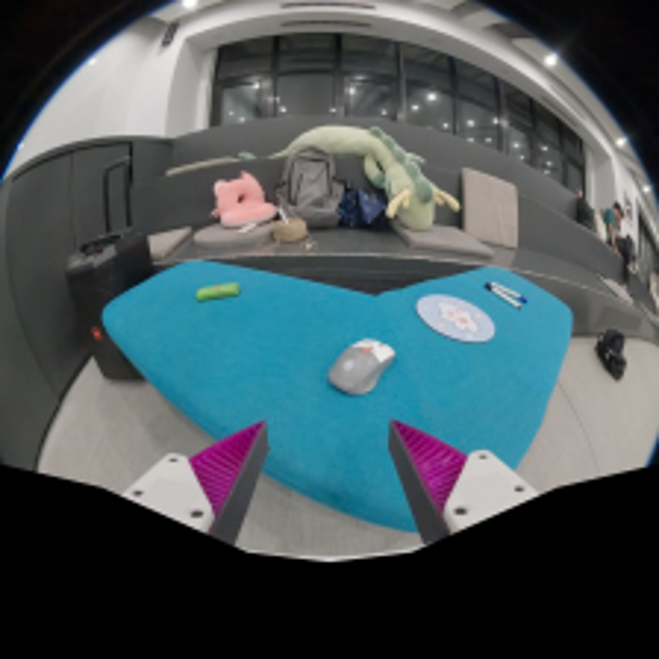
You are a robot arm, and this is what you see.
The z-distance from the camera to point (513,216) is 126.6 cm.
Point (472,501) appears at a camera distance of 6.5 cm.
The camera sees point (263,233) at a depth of 104.4 cm.
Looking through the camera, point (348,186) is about 123.2 cm away.
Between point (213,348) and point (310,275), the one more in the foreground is point (213,348).
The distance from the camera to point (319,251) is 93.6 cm.
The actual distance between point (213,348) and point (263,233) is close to 75.5 cm.
